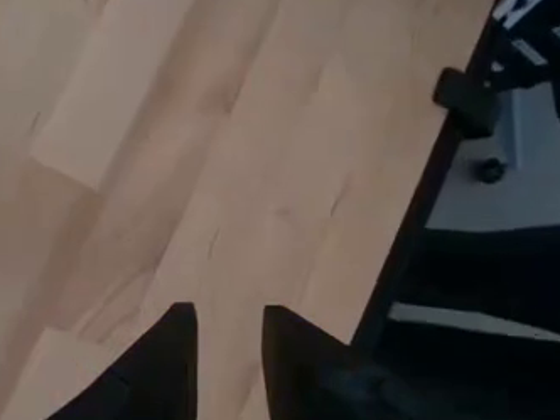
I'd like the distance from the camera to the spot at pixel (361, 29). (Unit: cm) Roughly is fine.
38

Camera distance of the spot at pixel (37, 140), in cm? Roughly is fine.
28

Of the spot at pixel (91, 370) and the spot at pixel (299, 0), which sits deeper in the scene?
spot at pixel (299, 0)

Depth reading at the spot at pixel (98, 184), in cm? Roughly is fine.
29

